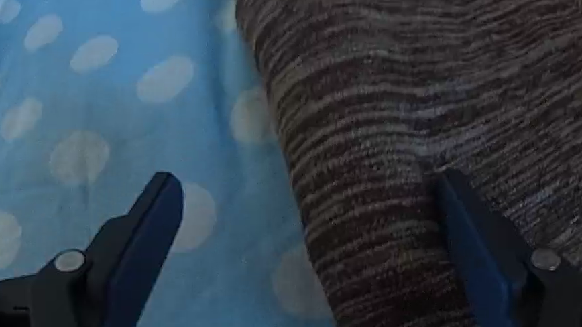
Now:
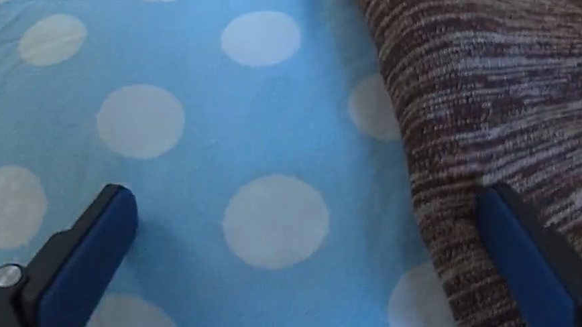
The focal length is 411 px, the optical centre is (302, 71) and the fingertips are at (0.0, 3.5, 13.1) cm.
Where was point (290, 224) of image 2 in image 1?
out of view
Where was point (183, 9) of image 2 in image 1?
[103, 190]
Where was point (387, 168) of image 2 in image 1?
out of view
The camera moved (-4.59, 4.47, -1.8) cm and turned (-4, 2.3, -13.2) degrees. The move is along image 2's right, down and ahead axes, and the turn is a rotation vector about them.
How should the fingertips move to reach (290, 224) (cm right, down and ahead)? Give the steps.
Match in image 1: out of view, so can't triangulate
Estimated depth ~ 11.3 cm
Right of the camera ~ -0.3 cm
Down from the camera ~ 4.4 cm
Offset = (right, down, depth) - fingertips = (-0.3, 4.4, 11.3) - (0.0, 3.5, 13.1) = (-0.3, 0.9, -1.8) cm
Between the fingers? yes
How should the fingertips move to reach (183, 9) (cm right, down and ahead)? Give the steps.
Match in image 1: (103, 190)
Lens distortion: too large to triangulate
Estimated depth ~ 16.6 cm
Right of the camera ~ -5.0 cm
Down from the camera ~ -2.6 cm
Offset = (right, down, depth) - fingertips = (-5.0, -2.6, 16.6) - (0.0, 3.5, 13.1) = (-5.0, -6.1, 3.5) cm
Between the fingers? no
